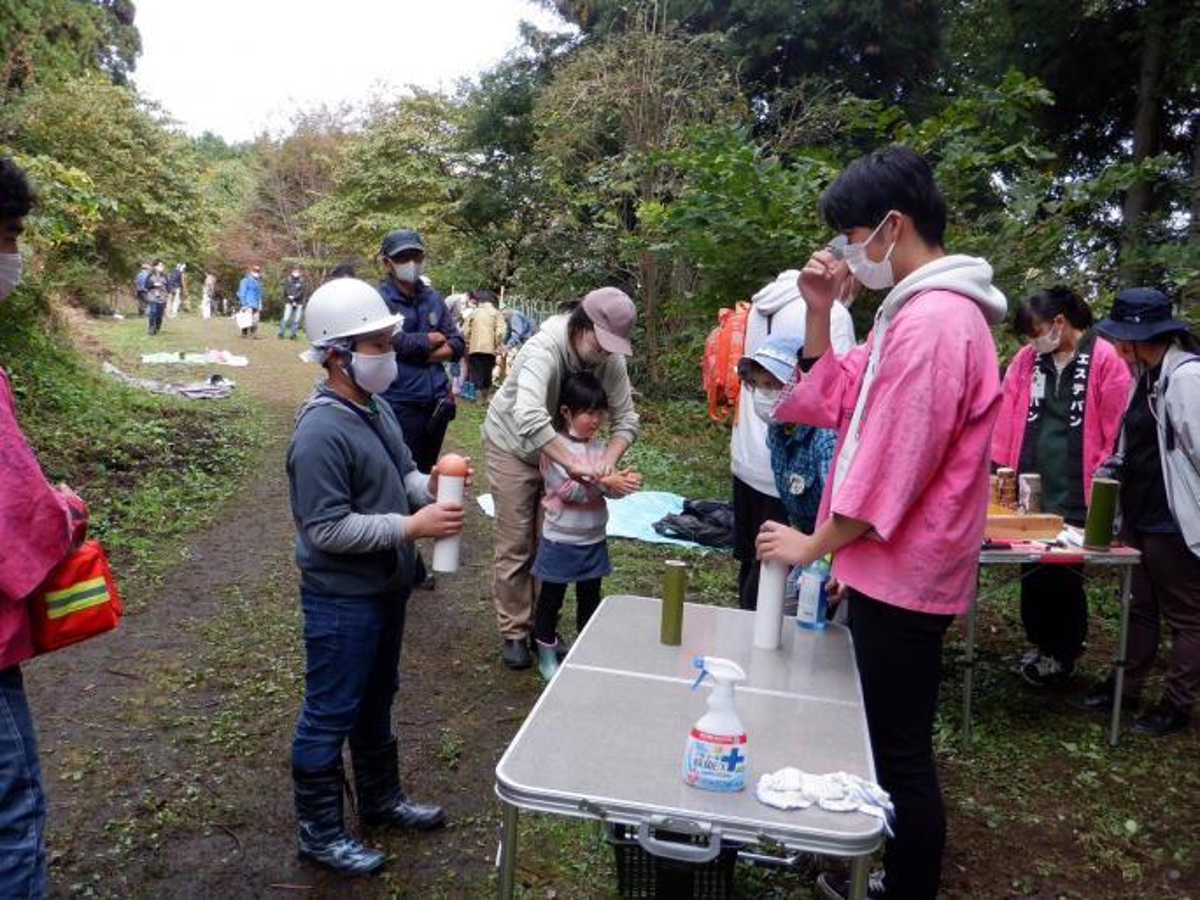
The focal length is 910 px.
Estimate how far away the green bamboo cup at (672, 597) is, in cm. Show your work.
Opposite edges: (675, 559), (671, 646)
Real size ≈ 24.6 cm
Size in pixels = √((675 - 671)² + (646 - 559)²) = 87 px
Depth = focal length × real size / size in pixels = 910 × 24.6 / 87 = 257.3 cm
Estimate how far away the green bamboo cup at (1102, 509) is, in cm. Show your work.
Opposite edges: (1108, 477), (1098, 550)
Real size ≈ 30.5 cm
Size in pixels = √((1108 - 1098)² + (550 - 477)²) = 74 px
Depth = focal length × real size / size in pixels = 910 × 30.5 / 74 = 375.1 cm
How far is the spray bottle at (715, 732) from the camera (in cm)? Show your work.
Opposite edges: (724, 658), (712, 791)
Real size ≈ 25.2 cm
Size in pixels = √((724 - 712)² + (791 - 658)²) = 134 px
Depth = focal length × real size / size in pixels = 910 × 25.2 / 134 = 171.1 cm
